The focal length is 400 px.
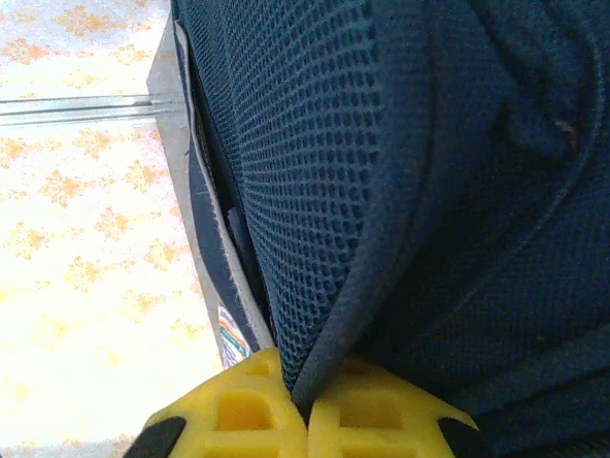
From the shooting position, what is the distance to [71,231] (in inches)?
25.07

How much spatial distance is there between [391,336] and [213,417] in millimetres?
36

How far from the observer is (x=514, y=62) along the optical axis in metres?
0.06

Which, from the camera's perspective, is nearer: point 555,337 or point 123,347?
point 555,337

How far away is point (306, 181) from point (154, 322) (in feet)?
2.23

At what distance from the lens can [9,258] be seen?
592 mm

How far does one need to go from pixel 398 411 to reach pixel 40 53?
61.4 cm

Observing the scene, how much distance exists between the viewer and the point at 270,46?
0.07 meters

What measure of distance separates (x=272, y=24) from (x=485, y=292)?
62 mm

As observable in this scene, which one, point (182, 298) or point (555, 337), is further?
point (182, 298)

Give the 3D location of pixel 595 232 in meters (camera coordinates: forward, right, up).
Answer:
(0.064, 0.047, -0.001)

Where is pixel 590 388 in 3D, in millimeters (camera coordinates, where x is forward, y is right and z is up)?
(72, 51, -29)

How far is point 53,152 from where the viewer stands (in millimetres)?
638

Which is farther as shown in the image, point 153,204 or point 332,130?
point 153,204

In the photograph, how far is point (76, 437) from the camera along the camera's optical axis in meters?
0.60

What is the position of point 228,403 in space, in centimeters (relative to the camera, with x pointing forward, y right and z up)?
(7.1, -1.3, -3.0)

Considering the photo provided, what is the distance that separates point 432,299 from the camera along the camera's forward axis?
0.245 feet

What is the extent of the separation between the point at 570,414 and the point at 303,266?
0.06 m

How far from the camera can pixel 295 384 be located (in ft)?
0.25

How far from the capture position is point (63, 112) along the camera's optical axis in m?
0.63
